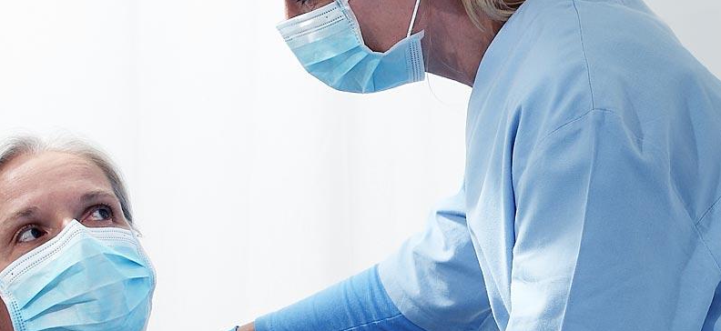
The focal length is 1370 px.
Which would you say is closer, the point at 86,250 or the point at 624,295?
the point at 624,295

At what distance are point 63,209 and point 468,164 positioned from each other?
572 mm

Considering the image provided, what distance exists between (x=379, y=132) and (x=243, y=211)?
1.18ft

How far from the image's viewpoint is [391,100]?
2.54 metres

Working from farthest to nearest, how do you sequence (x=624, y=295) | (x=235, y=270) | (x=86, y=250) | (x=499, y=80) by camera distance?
(x=235, y=270)
(x=86, y=250)
(x=499, y=80)
(x=624, y=295)

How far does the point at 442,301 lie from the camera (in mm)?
1464

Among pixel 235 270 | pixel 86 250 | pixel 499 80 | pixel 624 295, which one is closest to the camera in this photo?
pixel 624 295

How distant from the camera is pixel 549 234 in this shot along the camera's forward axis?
912 mm

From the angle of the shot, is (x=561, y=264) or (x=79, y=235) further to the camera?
(x=79, y=235)

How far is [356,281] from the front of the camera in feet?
5.16

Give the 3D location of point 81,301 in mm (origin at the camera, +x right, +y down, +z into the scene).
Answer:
(-290, 142, 1417)

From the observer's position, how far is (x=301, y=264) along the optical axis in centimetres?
236

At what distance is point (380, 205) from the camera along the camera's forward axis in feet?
8.25

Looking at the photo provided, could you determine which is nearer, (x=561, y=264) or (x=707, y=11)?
(x=561, y=264)

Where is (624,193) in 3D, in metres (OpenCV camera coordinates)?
(0.17, 0.02, 0.90)

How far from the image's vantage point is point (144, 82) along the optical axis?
7.30 feet

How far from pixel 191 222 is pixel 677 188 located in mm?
1377

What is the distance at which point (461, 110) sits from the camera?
2570 millimetres

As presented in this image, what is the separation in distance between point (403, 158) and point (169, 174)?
0.50 metres

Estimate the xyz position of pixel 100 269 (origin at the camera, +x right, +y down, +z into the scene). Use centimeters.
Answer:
(-27, 11, 142)

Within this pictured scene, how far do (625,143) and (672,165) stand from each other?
55 millimetres

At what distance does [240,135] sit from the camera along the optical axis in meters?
2.32

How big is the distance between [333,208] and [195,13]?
44 centimetres
